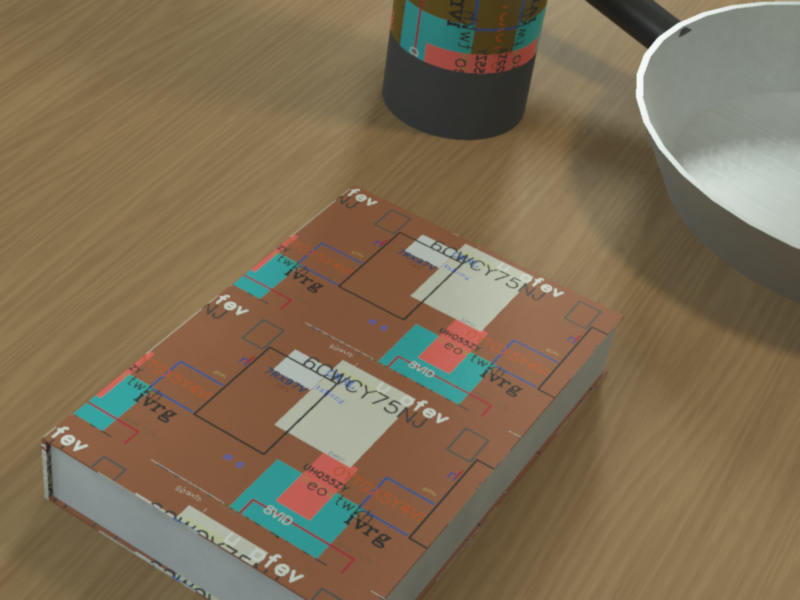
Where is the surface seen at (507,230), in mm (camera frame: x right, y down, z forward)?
(51, -33, 696)

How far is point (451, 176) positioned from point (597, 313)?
14.5 centimetres

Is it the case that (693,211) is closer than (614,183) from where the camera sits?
Yes

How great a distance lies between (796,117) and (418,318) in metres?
0.307

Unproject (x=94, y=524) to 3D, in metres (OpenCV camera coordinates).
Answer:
(-0.111, 0.081, 0.534)

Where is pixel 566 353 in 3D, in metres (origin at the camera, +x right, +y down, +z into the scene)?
(0.066, 0.021, 0.586)

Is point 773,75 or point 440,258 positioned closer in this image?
point 440,258

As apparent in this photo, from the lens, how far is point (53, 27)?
783 millimetres

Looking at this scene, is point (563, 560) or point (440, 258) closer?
point (563, 560)

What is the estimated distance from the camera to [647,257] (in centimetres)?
69.3

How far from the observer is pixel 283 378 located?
557mm

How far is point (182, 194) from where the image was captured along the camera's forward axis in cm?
68.8

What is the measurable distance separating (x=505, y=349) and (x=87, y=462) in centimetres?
17.0

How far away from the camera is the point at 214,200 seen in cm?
68.7

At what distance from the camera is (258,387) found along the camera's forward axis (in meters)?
0.552

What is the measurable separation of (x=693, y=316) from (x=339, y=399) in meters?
0.193

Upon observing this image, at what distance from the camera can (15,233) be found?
0.653m

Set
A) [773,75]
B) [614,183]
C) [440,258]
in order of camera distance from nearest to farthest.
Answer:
[440,258] < [614,183] < [773,75]

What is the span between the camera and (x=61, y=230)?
658 millimetres

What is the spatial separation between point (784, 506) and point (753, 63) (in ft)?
1.009

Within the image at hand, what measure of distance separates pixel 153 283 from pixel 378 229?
0.329ft

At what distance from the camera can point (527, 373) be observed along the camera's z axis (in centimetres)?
57.5

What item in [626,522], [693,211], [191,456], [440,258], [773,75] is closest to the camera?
[191,456]
